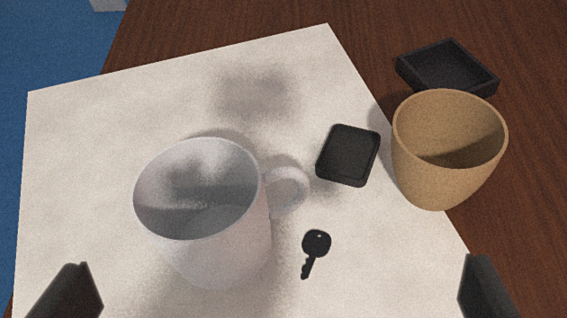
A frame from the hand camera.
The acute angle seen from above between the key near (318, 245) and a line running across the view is 67 deg.
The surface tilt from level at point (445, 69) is 0 deg.
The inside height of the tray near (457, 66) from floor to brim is 1.6cm.
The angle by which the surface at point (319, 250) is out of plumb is 89 deg.
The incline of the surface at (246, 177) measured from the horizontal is 88 deg.
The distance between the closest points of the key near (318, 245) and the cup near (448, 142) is 7.7cm.
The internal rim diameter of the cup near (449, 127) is 8.6cm.
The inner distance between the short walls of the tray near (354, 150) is 6.3cm.
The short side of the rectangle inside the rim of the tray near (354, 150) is 4.8cm.
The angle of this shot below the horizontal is 50 deg.
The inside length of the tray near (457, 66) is 7.8cm.
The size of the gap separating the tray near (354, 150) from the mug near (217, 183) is 4.7cm.
